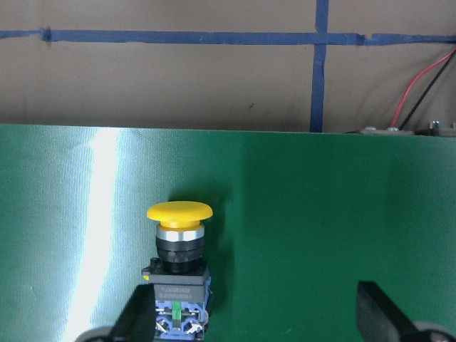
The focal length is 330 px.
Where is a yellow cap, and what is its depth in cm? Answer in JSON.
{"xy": [178, 215], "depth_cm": 19.4}
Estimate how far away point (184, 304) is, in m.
0.192
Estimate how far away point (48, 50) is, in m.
0.288
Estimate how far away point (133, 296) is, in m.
0.133
